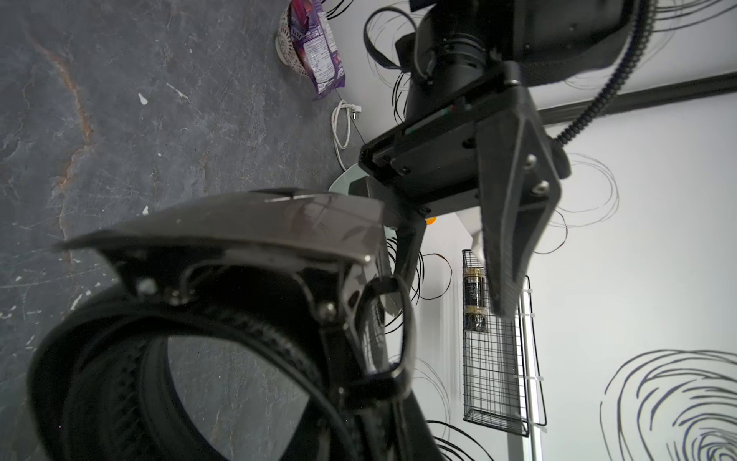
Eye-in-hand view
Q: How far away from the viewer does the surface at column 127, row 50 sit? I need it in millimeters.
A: 280 millimeters
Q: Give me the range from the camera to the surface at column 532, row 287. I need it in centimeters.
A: 62.9 centimeters
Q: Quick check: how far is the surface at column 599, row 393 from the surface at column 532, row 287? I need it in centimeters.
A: 22.0 centimeters
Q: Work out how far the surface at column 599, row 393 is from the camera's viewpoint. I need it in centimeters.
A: 52.3 centimeters
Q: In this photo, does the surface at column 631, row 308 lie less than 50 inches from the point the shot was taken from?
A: Yes
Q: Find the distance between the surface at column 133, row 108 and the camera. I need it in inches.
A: 11.0 inches
